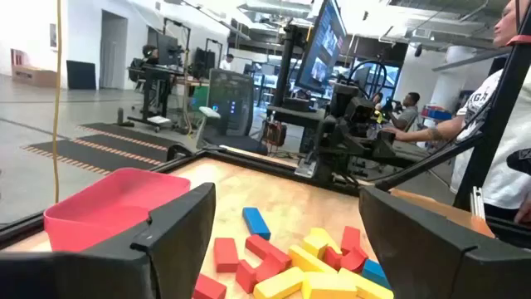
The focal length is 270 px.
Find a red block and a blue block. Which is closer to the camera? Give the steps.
Red block: at (226, 253), depth ≈ 38.5 cm
Blue block: at (255, 223), depth ≈ 47.9 cm
Compare the depths: 38.5 < 47.9
Answer: red block
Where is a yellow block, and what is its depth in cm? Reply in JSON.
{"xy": [283, 285], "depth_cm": 34.2}
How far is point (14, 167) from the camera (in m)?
2.240
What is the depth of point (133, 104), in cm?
519.0
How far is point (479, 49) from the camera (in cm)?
481.9
